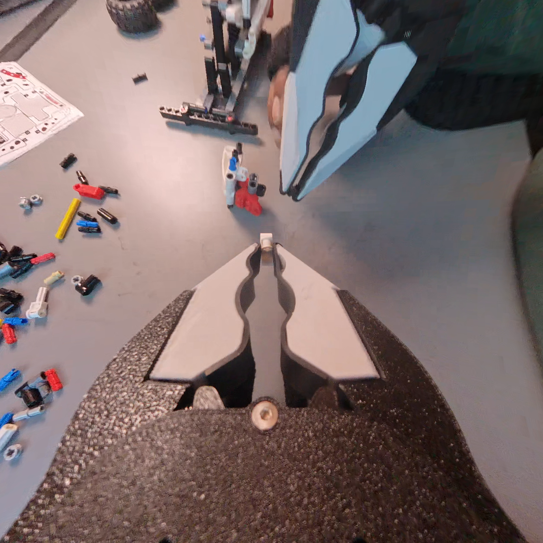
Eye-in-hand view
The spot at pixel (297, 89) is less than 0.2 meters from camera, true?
Yes
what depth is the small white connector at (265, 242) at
0.150 meters
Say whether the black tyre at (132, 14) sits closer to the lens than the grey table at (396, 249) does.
No
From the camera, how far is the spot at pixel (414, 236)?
0.199 meters
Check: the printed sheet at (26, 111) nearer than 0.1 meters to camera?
No
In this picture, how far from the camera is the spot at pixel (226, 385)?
0.069 meters
